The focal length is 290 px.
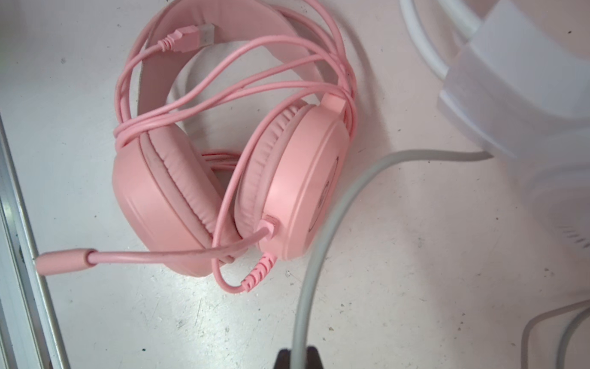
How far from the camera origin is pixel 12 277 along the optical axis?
0.260 metres

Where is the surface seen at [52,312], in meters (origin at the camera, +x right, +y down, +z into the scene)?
(-0.214, 0.106, 0.253)

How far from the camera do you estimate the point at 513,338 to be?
0.740ft

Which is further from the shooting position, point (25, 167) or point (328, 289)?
point (25, 167)

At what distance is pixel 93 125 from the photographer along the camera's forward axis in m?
0.275

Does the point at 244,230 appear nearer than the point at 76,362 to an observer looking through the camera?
Yes

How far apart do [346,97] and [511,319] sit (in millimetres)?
214

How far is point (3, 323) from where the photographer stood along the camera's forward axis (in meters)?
0.254

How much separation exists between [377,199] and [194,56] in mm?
209

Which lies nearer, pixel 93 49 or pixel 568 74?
pixel 568 74

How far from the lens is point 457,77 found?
0.111m

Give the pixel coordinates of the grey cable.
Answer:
(317,258)

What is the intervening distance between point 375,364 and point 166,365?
176mm

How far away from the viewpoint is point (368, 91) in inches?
10.32

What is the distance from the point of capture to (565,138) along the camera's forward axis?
0.302 feet

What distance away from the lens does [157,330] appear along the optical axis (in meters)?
0.245

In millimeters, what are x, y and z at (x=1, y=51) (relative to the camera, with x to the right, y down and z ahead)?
(-288, -122, 293)

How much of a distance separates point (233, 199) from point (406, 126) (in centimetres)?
17.0
